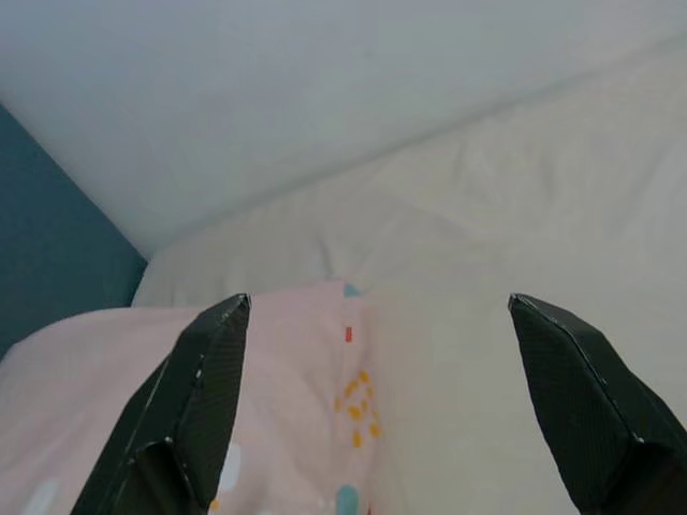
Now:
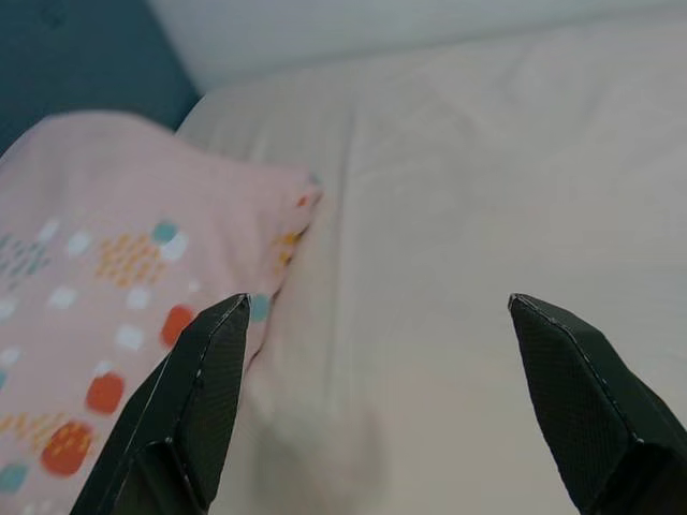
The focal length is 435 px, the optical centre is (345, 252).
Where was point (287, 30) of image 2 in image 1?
[228, 176]
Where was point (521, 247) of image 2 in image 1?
hidden
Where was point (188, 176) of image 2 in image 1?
hidden
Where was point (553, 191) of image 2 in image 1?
[568, 270]
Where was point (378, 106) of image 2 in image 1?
[345, 227]
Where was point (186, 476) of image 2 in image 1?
on the gripper
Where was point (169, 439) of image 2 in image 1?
on the gripper
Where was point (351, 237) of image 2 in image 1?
[383, 378]
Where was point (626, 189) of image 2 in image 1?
[635, 250]
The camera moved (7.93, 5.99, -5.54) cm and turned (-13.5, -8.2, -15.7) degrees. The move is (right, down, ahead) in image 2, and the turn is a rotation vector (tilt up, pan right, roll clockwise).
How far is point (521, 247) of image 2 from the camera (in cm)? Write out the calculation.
Match in image 1: hidden, so can't triangulate
Depth by eye: about 47.2 cm
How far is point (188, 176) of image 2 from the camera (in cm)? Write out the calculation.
Match in image 1: hidden, so can't triangulate
Depth by eye: about 47.8 cm
